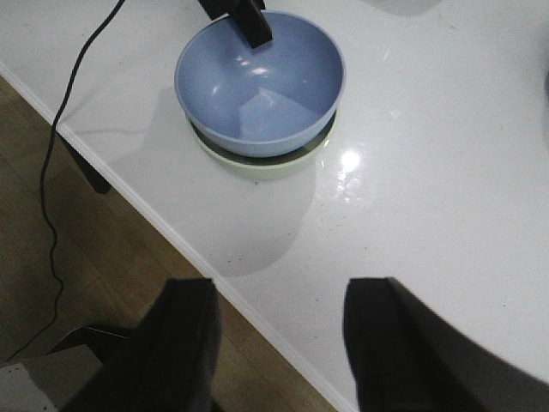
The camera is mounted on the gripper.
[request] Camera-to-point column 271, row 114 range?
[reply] Depth: 401 mm.
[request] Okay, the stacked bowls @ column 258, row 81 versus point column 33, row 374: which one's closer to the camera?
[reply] The closer one is the stacked bowls @ column 258, row 81.
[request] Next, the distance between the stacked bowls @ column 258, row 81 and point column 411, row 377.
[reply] ~363 mm
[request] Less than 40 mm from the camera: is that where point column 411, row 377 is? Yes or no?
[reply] no
